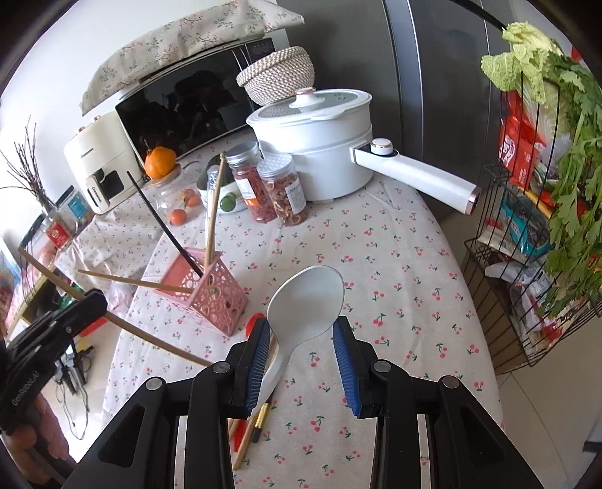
Compare the surface at (407, 241) with the surface at (201, 176): which one is closer to the camera?
[a] the surface at (201, 176) [b] the surface at (407, 241)
[b] the surface at (407, 241)
Estimate how far the surface at (427, 160) lies from the surface at (304, 250) in the physical scene.
[a] 23 cm [b] 41 cm
[b] 41 cm
Say whether the surface at (486, 167) is located less than 20 cm from the camera that shot this.
[a] No [b] Yes
[a] No
Which object, the surface at (182, 91) or the surface at (286, 343), has more distance to the camera?
[a] the surface at (286, 343) [b] the surface at (182, 91)
[b] the surface at (182, 91)
Estimate the distance from the camera to the surface at (427, 160).
[a] 166 cm [b] 26 cm [c] 89 cm [d] 48 cm
[d] 48 cm
What's the distance between the surface at (486, 167) and the surface at (182, 91)?
[a] 138 cm [b] 16 cm [c] 33 cm [d] 68 cm
[d] 68 cm
Quick one: depth of the surface at (304, 250)?
[a] 37 cm [b] 71 cm [c] 139 cm
[a] 37 cm
